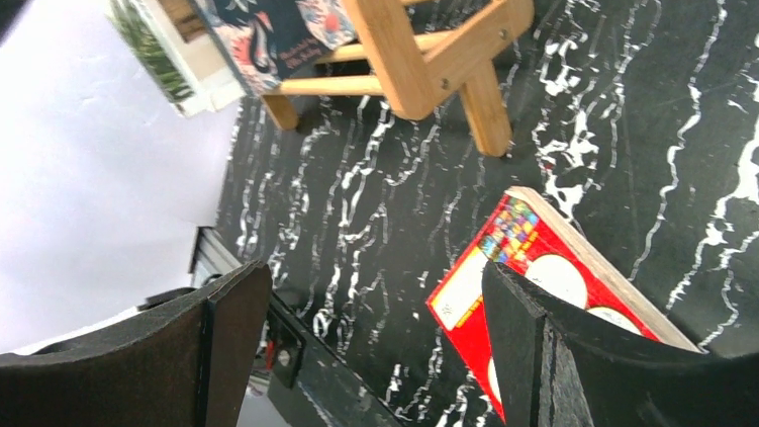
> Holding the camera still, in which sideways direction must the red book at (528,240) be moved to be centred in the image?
left
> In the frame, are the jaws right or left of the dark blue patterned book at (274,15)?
right
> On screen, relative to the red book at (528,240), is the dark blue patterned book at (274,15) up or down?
up
